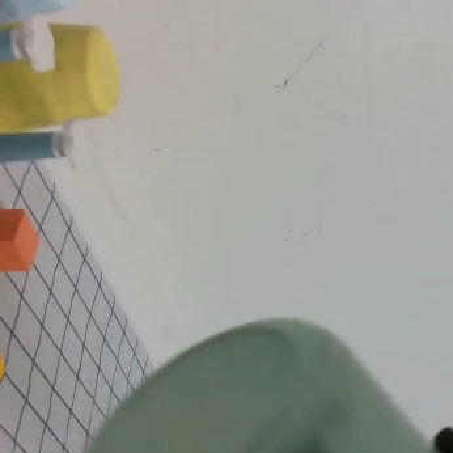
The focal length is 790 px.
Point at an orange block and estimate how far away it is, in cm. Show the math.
Position in the image: (4, 236)
Opposite edges: (4, 210), (4, 271)
Span in the image = 271 - 210 = 61 px
Real span ≈ 4.9 cm
Depth = focal length * real span / span in the image = 790 * 4.9 / 61 = 63.5 cm
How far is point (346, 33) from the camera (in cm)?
65.7
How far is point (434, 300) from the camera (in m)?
0.891
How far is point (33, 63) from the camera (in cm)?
45.6
